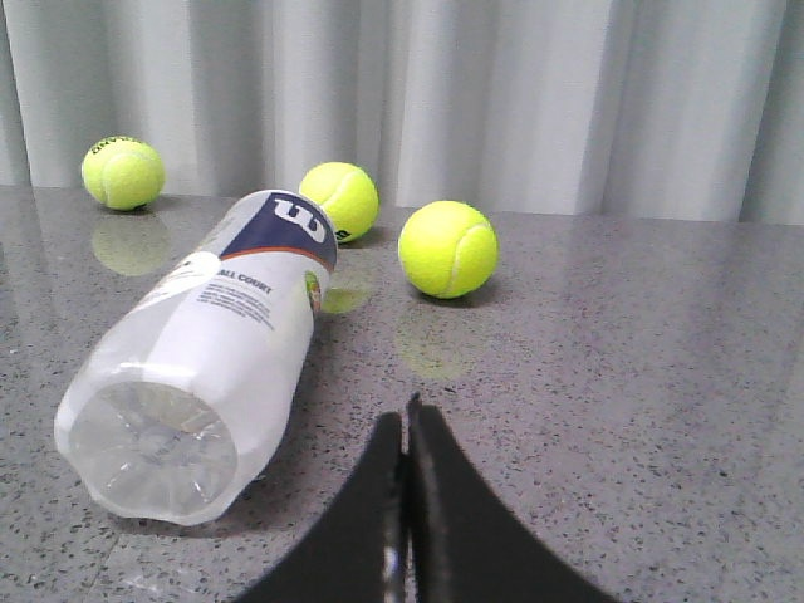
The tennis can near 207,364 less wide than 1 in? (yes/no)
no
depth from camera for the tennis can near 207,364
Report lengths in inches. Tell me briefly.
Approximately 8.0 in.
